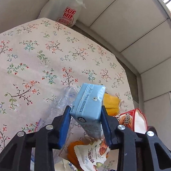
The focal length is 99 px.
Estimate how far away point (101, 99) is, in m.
0.113
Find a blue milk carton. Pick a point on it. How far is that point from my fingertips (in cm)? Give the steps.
Where the fingertips would meet: at (85, 110), depth ≈ 13.1 cm
Blue milk carton: at (89, 105), depth ≈ 10.9 cm
Ahead = object depth - fingertip depth = 10.9 - 13.1 = -2.2 cm
Right of the fingertips ≈ 0.4 cm
Down from the fingertips ≈ -1.1 cm
Total distance = √(ahead² + right² + down²) = √((-2.2)² + 0.4² + (-1.1)²) = 2.5 cm
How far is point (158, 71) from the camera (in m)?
0.846
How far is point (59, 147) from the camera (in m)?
0.063
